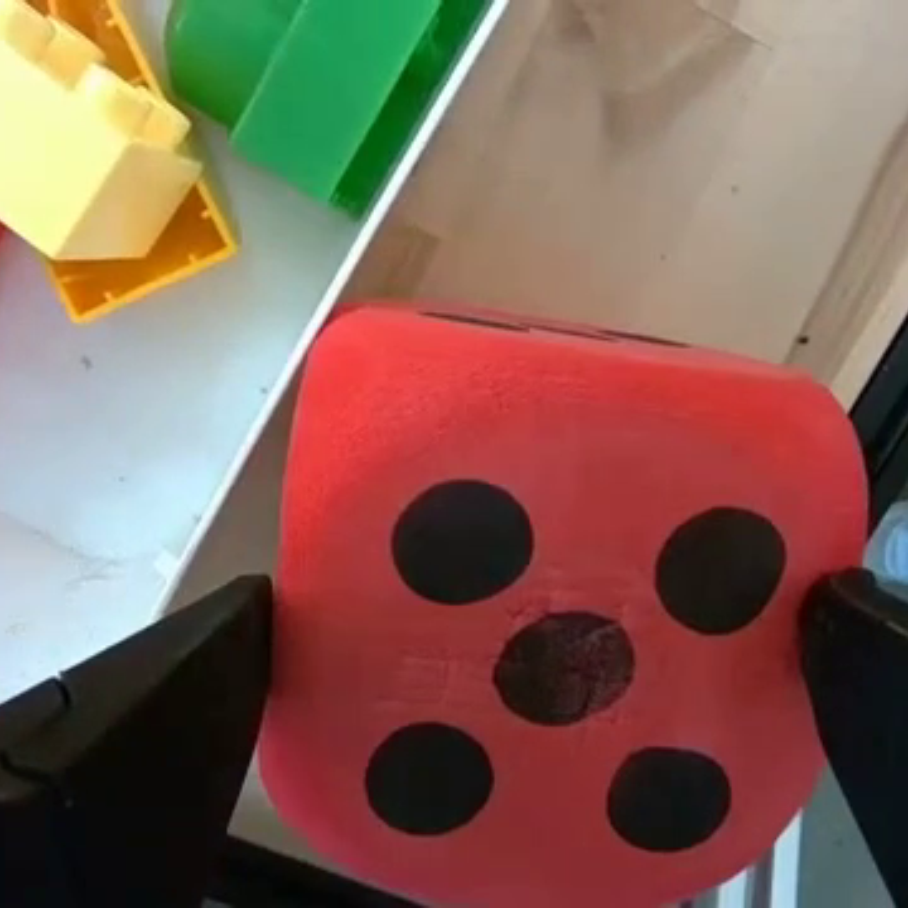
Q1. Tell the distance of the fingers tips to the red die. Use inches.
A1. 0.4 inches.

